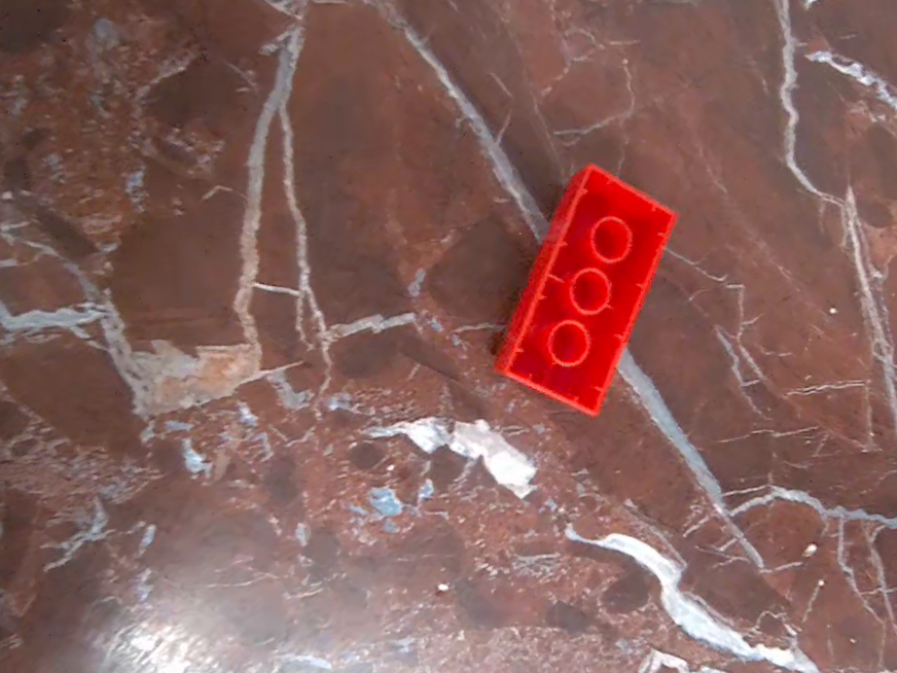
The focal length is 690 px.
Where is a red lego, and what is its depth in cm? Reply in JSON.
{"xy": [609, 225], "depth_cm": 21.3}
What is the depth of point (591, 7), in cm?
22.7
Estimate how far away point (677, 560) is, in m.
0.246
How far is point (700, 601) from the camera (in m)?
0.249
